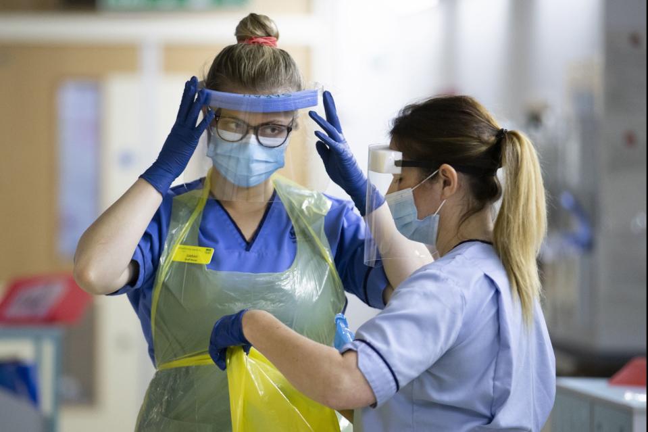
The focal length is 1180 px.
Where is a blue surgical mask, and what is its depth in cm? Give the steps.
Location: (245, 159)
Endpoints: (207, 154), (283, 165)
Size in pixels = √((283 − 207)² + (165 − 154)²) = 77 px
True size ≈ 14.1 cm
Distance = focal length × true size / size in pixels = 1180 × 14.1 / 77 = 216.1 cm
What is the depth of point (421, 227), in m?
1.989
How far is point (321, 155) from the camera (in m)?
2.234
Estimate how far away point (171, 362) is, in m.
2.143
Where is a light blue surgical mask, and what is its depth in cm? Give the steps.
Location: (411, 216)
Endpoints: (396, 191), (434, 247)
Size in pixels = √((434 − 396)² + (247 − 191)²) = 68 px
True size ≈ 11.3 cm
Distance = focal length × true size / size in pixels = 1180 × 11.3 / 68 = 196.1 cm
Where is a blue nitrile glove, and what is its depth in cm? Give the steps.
Location: (342, 159)
Endpoints: (324, 92), (366, 210)
Size in pixels = √((366 − 324)² + (210 − 92)²) = 125 px
True size ≈ 23.3 cm
Distance = focal length × true size / size in pixels = 1180 × 23.3 / 125 = 220.0 cm
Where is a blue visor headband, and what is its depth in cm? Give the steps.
Location: (263, 101)
Endpoints: (209, 101), (316, 101)
Size in pixels = 316 − 209 = 107 px
True size ≈ 19.1 cm
Distance = focal length × true size / size in pixels = 1180 × 19.1 / 107 = 210.6 cm
